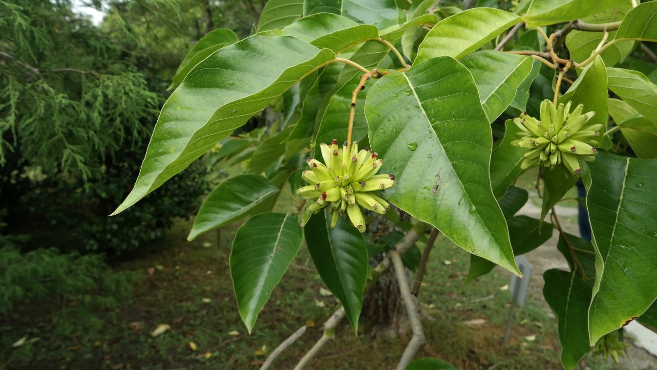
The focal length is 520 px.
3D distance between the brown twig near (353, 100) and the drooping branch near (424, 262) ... 239 millimetres.
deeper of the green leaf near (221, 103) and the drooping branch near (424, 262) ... The drooping branch.
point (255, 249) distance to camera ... 425 millimetres.
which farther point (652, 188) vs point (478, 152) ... Point (652, 188).
